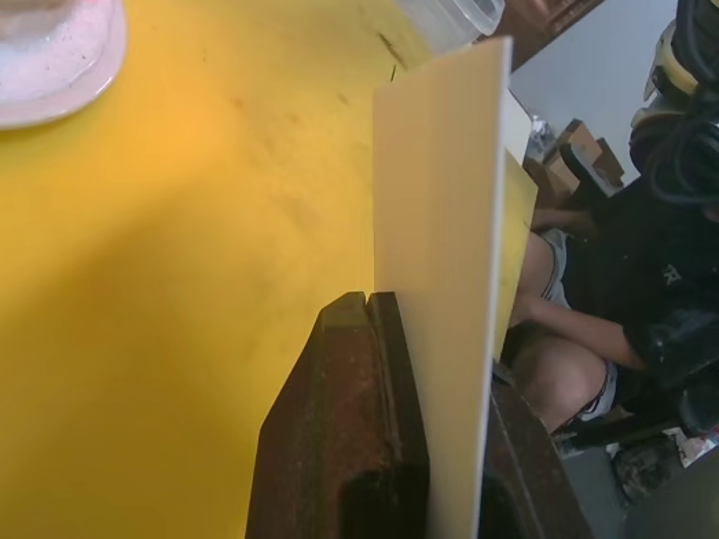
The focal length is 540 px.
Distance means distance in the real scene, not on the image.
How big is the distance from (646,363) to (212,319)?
981 mm

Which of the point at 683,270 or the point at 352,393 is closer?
the point at 352,393

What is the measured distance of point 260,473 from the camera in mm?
60

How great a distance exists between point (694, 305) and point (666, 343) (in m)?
0.080

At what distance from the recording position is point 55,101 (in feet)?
0.447

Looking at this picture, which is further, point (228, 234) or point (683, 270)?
point (683, 270)

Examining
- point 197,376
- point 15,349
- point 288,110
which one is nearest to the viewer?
point 15,349

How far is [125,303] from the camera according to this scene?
0.132 meters

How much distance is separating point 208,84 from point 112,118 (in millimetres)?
51

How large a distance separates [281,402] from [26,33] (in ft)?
0.405

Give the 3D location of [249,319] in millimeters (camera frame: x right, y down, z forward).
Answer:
(-33, 15, 159)

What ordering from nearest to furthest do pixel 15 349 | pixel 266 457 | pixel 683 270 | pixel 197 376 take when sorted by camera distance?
1. pixel 266 457
2. pixel 15 349
3. pixel 197 376
4. pixel 683 270

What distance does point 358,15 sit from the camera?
35.5 centimetres

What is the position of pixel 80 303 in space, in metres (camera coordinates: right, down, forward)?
(-0.065, 0.008, 0.123)

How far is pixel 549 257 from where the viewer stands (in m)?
0.996

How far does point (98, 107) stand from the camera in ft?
0.519

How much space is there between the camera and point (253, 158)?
7.85 inches

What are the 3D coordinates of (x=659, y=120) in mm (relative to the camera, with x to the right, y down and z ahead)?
(198, -99, 360)

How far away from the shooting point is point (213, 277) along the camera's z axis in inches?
6.19

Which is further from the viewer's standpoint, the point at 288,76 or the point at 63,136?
the point at 288,76

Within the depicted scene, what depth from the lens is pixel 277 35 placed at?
0.855ft

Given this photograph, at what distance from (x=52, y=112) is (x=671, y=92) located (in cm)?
34.5

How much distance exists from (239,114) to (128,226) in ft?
0.264
